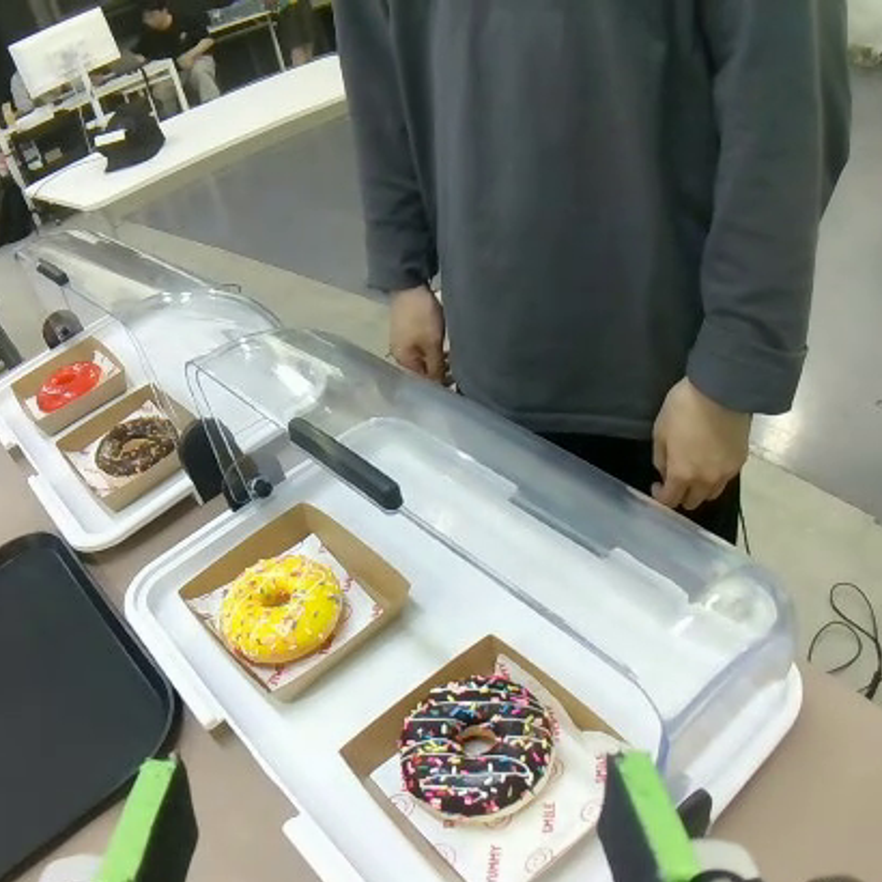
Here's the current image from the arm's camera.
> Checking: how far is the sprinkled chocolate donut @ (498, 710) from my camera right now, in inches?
Estimated at 17.8 inches.
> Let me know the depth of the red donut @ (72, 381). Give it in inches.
35.0 inches or so.
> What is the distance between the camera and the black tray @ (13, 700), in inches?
Somewhere near 23.7 inches.
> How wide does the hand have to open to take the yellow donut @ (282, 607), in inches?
Maybe 3.6 inches.
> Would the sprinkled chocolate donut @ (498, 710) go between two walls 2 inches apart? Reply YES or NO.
NO
